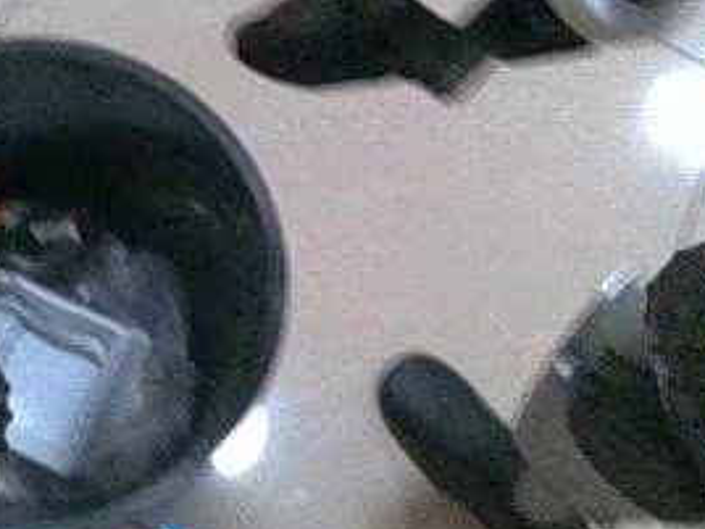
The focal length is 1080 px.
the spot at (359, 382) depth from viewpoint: 0.759 meters
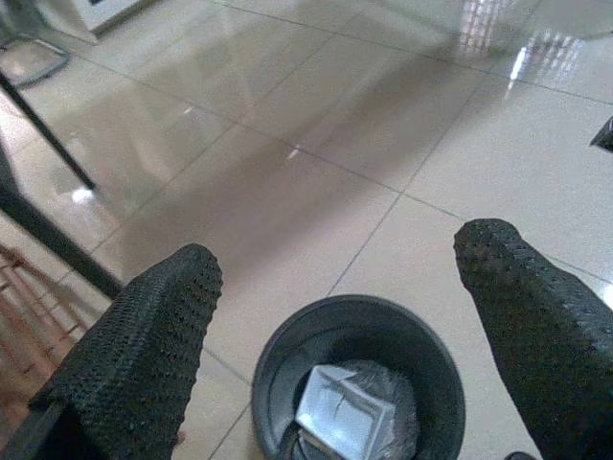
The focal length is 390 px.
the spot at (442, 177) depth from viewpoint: 0.901 meters
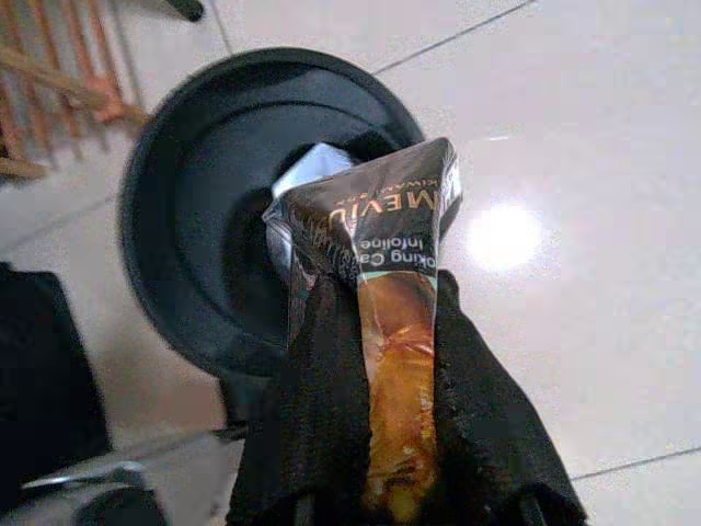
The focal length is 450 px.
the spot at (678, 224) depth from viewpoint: 0.494 meters
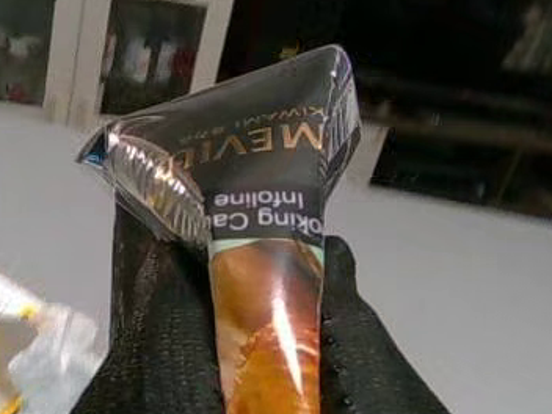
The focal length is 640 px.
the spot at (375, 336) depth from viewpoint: 0.071 meters
